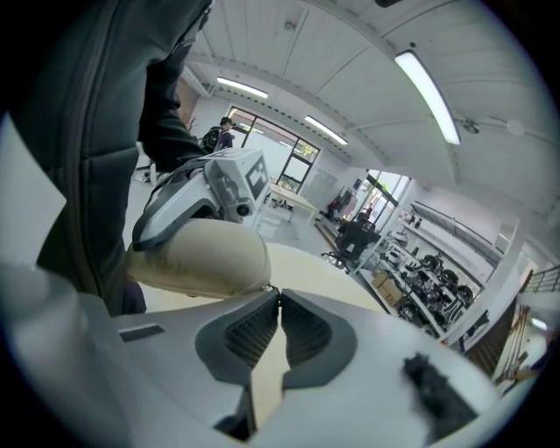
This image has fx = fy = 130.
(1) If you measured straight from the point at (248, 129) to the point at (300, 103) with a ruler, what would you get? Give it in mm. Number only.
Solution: 2157
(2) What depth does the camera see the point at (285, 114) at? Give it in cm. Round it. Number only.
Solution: 352
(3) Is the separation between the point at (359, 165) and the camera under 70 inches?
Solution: No
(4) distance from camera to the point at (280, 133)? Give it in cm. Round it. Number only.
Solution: 412
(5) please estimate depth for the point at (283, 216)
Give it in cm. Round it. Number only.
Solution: 388
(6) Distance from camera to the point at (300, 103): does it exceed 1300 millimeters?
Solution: Yes
